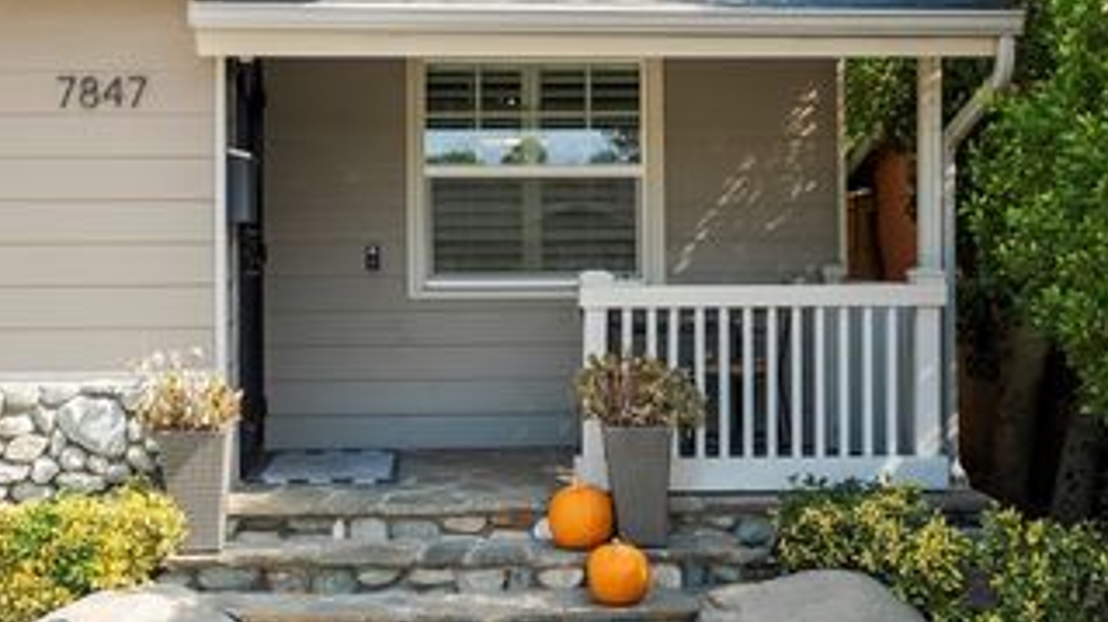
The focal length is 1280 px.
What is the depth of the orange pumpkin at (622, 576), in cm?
500.2
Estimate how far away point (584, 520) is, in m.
5.324
